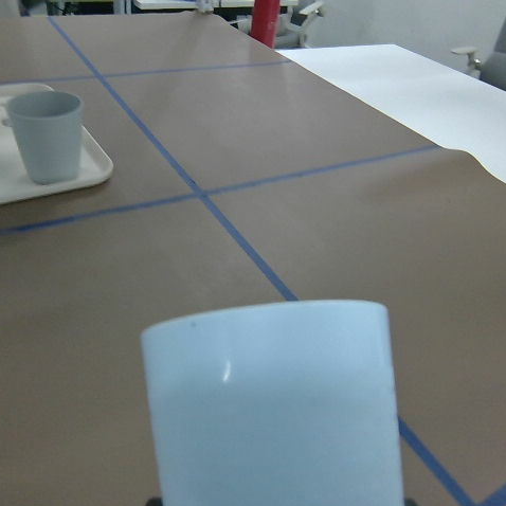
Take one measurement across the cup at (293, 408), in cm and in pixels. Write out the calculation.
Physical span ≈ 6.1 cm
Opposite edges: (151, 418), (395, 401)
Apparent span = √((395 − 151)² + (418 − 401)²) = 245 px
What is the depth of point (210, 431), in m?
0.111
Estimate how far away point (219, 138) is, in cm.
68.0
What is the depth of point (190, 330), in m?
0.117
